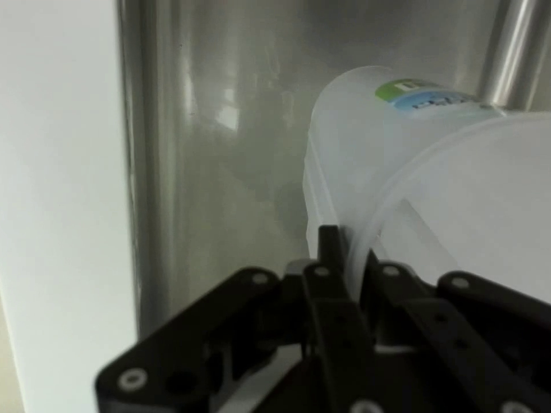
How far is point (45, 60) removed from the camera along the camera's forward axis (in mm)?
259

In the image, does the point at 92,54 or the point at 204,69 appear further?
the point at 204,69

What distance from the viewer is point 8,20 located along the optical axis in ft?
0.81

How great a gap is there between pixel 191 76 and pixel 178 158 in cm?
8.2

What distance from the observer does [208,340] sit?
0.10m

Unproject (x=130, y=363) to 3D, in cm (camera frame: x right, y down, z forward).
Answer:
(-3.1, 3.3, 8.8)

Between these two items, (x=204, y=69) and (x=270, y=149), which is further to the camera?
(x=270, y=149)

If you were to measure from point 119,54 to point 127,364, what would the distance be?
9.24 inches

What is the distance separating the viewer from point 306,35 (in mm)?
423

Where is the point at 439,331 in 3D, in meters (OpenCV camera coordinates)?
(0.036, 0.028, 0.094)

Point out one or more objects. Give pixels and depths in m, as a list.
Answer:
- steel sink [232, 155]: 0.458 m

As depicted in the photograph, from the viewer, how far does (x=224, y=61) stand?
0.41 meters

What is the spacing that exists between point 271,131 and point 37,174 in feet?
0.80

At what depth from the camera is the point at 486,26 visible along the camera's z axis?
0.45 meters

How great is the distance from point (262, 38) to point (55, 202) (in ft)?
0.81

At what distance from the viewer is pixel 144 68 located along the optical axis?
36.8 cm

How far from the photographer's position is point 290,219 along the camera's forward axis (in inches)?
20.27

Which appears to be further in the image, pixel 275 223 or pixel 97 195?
pixel 275 223
